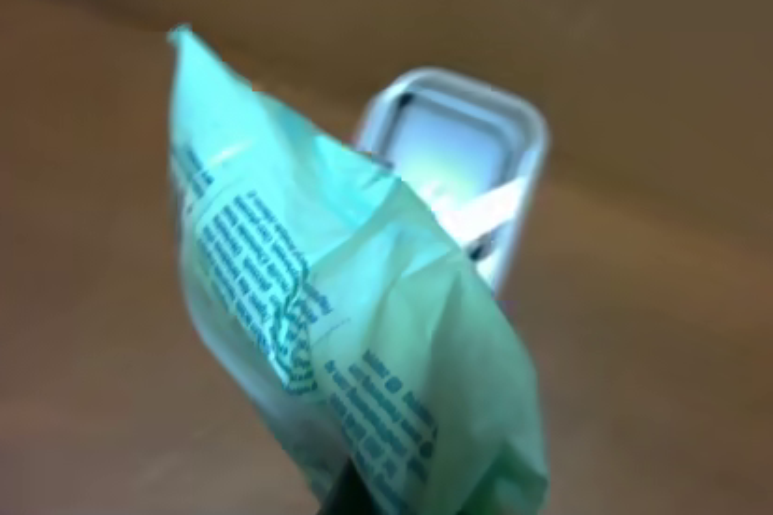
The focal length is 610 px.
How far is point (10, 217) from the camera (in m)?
0.333
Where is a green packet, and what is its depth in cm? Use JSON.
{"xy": [350, 321], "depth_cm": 7.9}
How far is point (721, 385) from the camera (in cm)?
36.2
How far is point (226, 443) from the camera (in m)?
0.297
